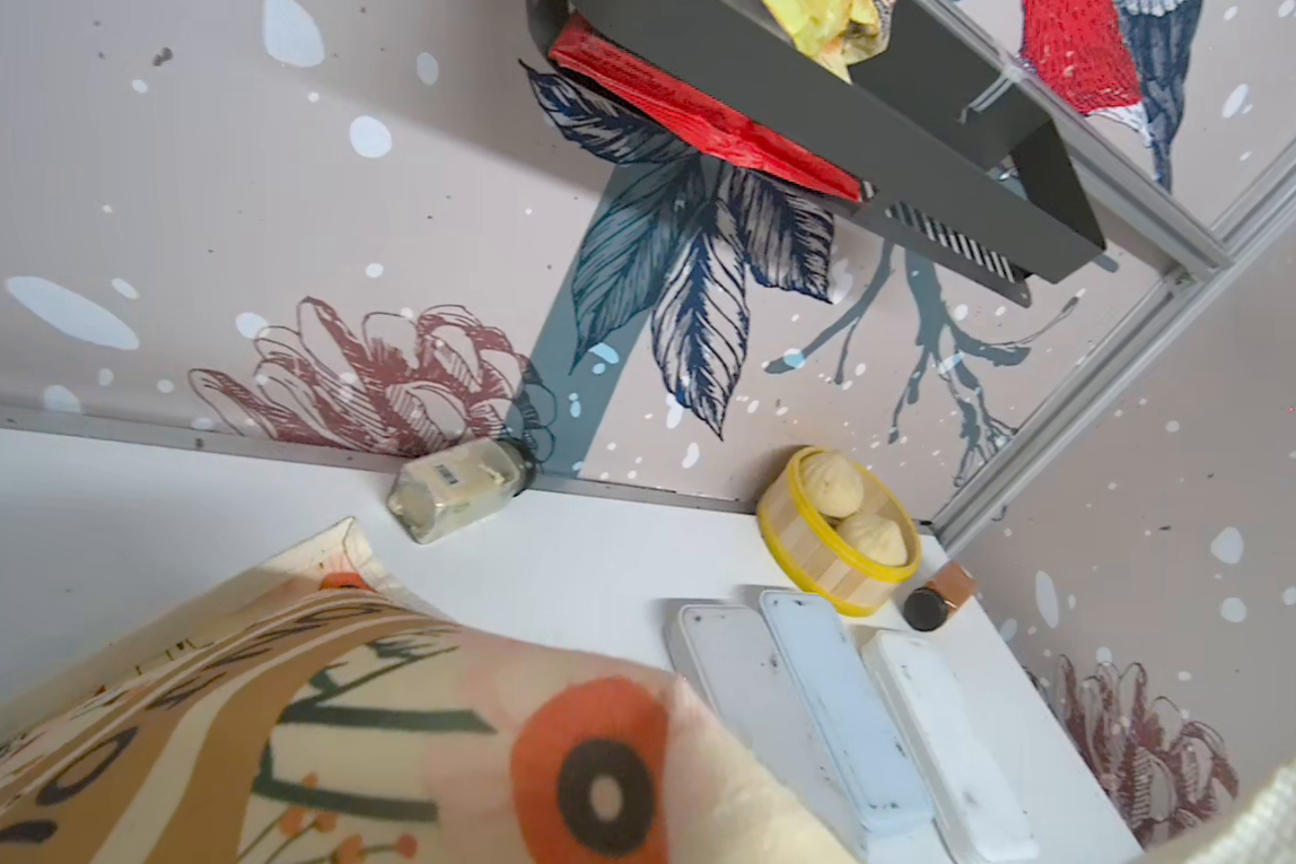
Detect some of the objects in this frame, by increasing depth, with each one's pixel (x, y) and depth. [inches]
1. red plastic package: [708, 124]; 13.6 in
2. small glass bottle: [432, 497]; 20.2 in
3. light blue plastic case: [887, 793]; 22.7 in
4. yellow bamboo steamer basket: [800, 540]; 29.0 in
5. small brown jar: [928, 607]; 31.5 in

